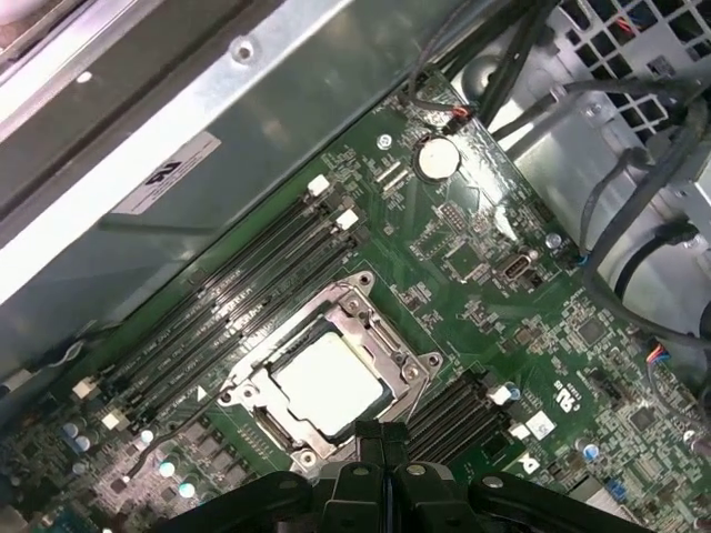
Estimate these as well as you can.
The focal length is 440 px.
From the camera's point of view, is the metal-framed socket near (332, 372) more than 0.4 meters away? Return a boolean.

False

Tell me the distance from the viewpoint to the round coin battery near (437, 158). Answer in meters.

0.219 meters

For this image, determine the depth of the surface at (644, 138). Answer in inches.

9.1 inches

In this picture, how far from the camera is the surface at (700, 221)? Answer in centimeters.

15.7 centimeters

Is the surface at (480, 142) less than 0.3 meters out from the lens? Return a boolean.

True

